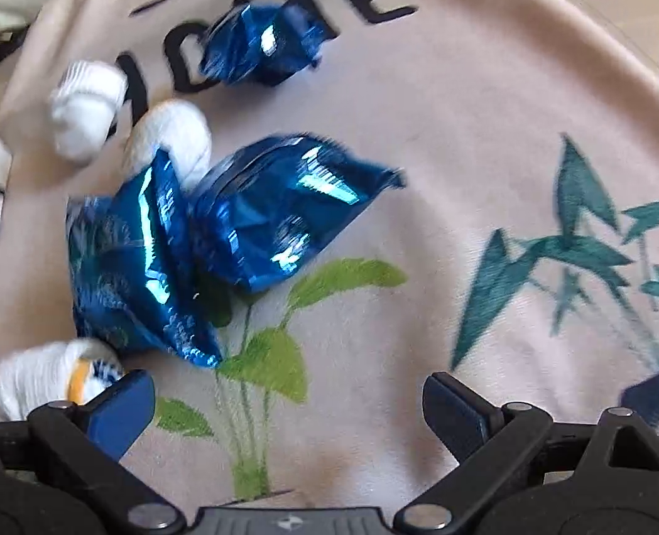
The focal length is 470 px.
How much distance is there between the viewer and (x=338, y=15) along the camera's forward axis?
32.6 centimetres

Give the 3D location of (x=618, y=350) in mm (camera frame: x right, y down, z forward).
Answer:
(121, 34, 165)

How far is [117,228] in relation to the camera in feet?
0.589

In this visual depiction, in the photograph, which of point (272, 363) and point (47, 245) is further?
point (47, 245)

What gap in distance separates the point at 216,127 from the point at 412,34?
0.151m

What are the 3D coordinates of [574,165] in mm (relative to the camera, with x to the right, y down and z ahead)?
(128, -52, 215)

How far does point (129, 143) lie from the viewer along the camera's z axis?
0.242 meters

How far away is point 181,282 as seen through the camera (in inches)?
7.22

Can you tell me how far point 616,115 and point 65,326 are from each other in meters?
0.340

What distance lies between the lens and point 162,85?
33.4 centimetres

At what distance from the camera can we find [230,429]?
0.615ft

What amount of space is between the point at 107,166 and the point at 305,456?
0.244m

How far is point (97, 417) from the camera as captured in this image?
3.61 inches

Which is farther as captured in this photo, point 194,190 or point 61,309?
point 61,309

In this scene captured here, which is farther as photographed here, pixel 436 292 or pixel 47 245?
pixel 47 245

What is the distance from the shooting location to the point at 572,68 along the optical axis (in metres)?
0.245

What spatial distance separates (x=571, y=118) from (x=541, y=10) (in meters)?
0.105

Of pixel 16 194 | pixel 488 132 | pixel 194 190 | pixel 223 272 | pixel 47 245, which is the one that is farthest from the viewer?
pixel 16 194

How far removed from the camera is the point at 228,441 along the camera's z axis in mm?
185

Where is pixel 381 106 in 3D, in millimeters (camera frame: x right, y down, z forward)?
(32, -95, 265)

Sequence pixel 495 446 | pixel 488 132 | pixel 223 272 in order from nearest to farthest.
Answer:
1. pixel 495 446
2. pixel 223 272
3. pixel 488 132

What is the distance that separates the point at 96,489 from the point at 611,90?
0.301 m

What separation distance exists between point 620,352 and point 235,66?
0.250 m
